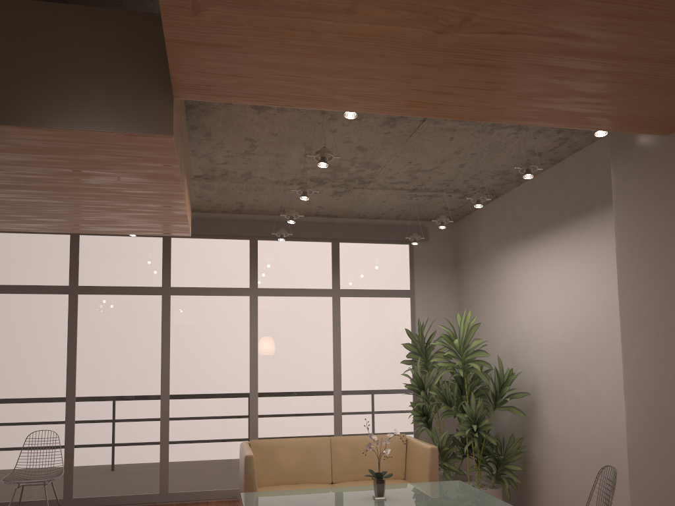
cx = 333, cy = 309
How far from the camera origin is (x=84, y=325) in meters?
6.62

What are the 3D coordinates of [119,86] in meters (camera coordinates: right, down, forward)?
(-0.95, -0.99, 2.59)

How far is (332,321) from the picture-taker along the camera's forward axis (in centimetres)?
721

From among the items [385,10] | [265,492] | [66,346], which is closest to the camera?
[385,10]

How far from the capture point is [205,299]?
22.7 feet

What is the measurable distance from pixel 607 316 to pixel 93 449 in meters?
5.44

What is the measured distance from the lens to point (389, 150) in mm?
5008

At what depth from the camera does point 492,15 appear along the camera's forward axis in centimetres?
203

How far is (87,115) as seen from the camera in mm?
2554

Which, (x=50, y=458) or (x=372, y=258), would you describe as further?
(x=372, y=258)

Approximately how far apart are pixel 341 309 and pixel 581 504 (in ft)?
11.3

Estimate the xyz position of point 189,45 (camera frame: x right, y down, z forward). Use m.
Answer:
(-0.54, -1.00, 2.20)

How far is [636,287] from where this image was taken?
338 centimetres

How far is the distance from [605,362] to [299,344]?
3.53 metres

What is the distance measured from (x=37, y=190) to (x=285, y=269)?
3904 mm

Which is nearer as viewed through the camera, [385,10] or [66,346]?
[385,10]

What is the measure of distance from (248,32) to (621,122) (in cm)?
197

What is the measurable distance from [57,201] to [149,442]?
3725 mm

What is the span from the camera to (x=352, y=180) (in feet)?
19.1

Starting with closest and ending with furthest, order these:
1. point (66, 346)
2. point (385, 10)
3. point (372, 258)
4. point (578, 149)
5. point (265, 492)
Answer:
point (385, 10) → point (265, 492) → point (578, 149) → point (66, 346) → point (372, 258)

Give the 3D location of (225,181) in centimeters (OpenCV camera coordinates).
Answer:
(-108, -128, 580)

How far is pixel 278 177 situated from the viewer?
5702mm

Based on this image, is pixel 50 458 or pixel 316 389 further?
pixel 316 389
